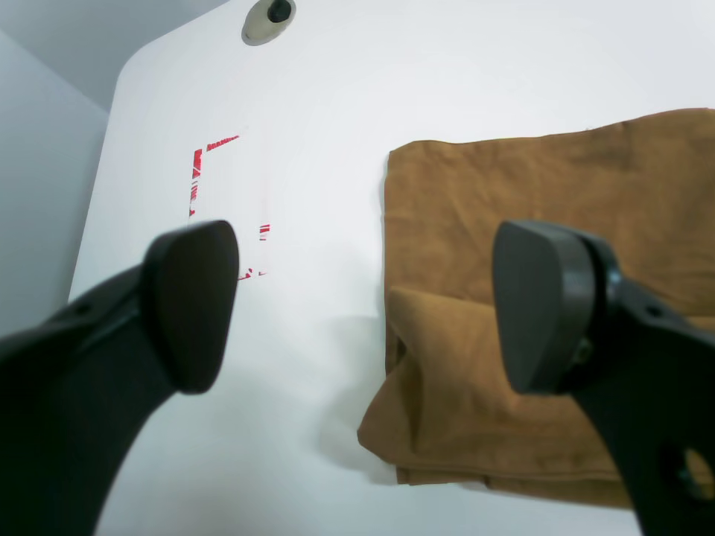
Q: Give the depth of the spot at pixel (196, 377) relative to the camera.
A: approx. 88 mm
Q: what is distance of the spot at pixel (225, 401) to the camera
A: approx. 282 mm
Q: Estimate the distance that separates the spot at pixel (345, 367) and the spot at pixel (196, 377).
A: approx. 171 mm
